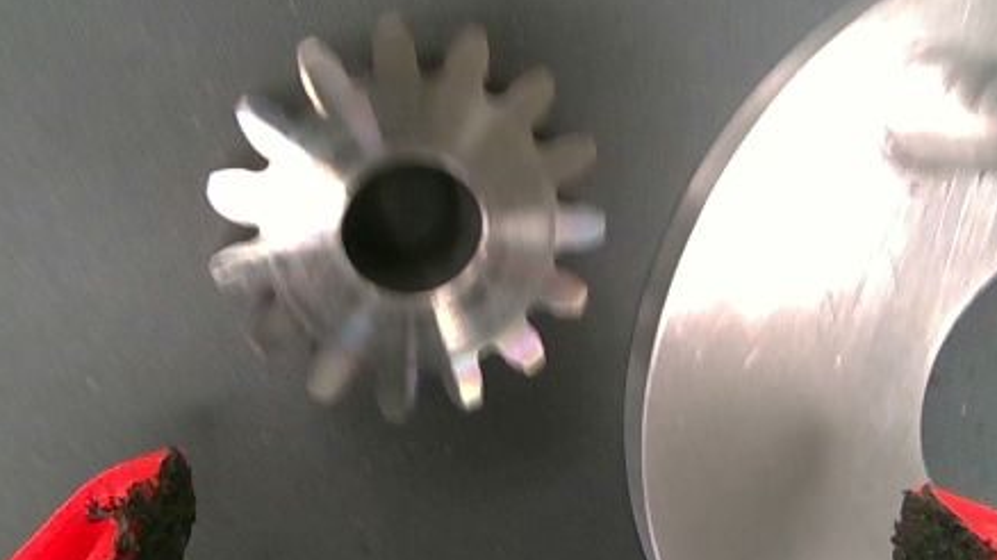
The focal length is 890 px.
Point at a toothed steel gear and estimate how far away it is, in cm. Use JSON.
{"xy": [408, 215], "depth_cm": 10.9}
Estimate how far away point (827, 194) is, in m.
0.119
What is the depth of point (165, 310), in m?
0.114
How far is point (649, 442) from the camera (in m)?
0.124
